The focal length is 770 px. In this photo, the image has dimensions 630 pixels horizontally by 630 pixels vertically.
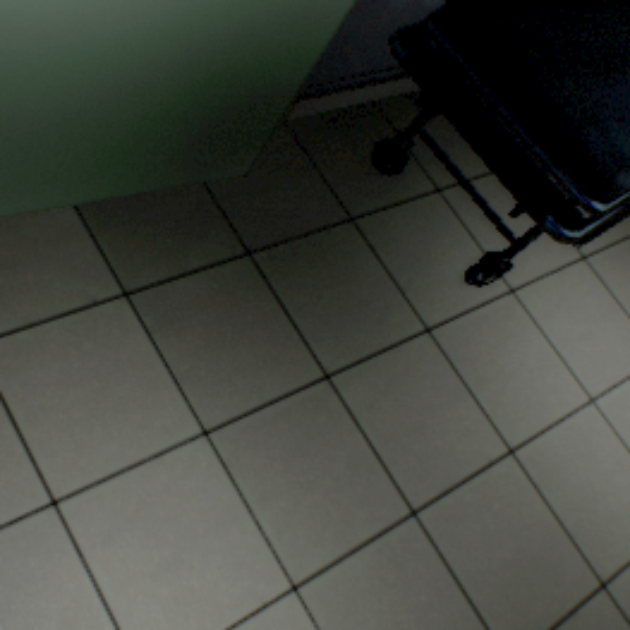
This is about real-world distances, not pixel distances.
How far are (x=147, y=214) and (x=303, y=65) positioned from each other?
0.67 meters

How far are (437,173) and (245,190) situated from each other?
93cm

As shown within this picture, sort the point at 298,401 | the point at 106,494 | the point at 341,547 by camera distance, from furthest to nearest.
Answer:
the point at 298,401, the point at 341,547, the point at 106,494

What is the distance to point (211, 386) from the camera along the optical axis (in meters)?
2.31

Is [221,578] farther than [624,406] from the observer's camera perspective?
No

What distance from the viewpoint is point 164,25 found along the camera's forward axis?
6.20 feet

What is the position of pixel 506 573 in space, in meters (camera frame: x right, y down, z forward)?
(0.57, 0.81, 2.49)

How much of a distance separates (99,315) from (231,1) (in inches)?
36.8

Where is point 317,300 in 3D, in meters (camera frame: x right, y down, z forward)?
(-0.01, -0.04, 2.69)

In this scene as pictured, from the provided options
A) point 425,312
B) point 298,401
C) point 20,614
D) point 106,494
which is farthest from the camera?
point 425,312

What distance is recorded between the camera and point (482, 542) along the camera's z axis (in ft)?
8.23

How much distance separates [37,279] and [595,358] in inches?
85.0

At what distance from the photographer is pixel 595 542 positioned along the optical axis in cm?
273

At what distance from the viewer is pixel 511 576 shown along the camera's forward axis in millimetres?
2495

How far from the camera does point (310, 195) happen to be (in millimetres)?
2932

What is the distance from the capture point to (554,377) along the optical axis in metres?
3.05

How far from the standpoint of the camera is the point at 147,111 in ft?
7.04

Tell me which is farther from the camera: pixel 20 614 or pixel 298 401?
pixel 298 401

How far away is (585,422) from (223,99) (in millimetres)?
1760

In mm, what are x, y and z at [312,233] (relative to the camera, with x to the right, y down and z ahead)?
(-32, -286, 2836)

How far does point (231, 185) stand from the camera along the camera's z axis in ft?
9.07

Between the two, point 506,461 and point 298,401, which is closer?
point 298,401

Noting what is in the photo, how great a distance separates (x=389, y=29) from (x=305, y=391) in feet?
4.67
